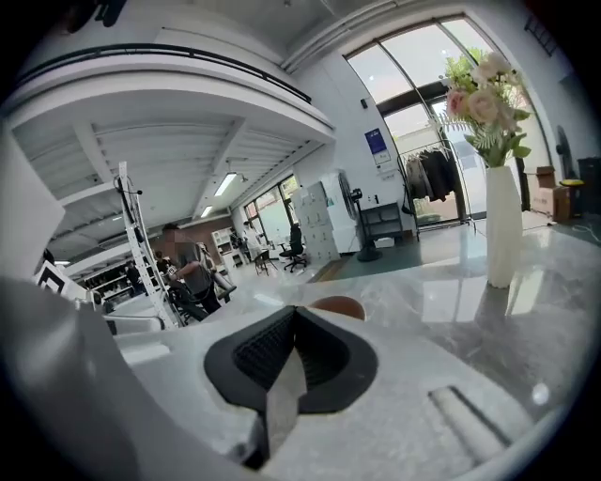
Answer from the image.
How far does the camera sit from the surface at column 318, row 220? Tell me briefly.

Approximately 3.10 meters.

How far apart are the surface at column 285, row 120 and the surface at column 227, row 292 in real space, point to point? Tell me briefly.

Around 2.37 meters.

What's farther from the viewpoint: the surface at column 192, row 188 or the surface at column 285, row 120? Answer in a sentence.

The surface at column 192, row 188 is further away.

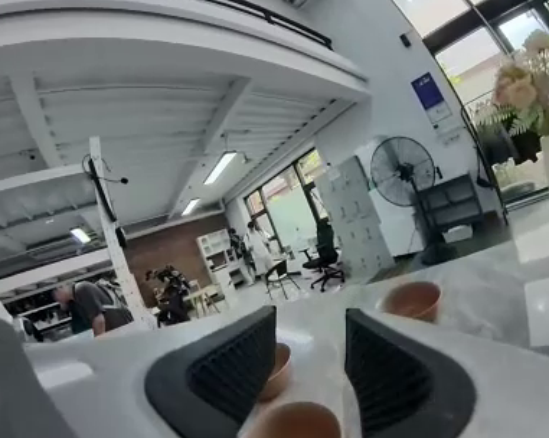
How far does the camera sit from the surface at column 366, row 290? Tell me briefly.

Approximately 0.54 meters.

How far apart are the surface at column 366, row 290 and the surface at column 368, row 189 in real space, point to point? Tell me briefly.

Around 2.63 meters.

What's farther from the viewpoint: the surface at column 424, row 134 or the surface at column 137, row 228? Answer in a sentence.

The surface at column 137, row 228 is further away.

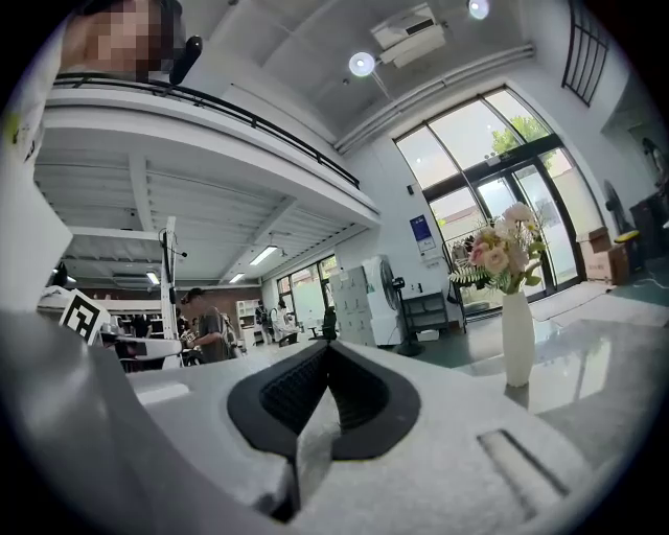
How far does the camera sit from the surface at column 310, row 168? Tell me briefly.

Approximately 1.86 meters.

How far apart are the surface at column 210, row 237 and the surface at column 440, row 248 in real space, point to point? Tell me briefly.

Around 4.41 meters.

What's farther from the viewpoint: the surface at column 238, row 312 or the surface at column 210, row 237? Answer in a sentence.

The surface at column 238, row 312 is further away.

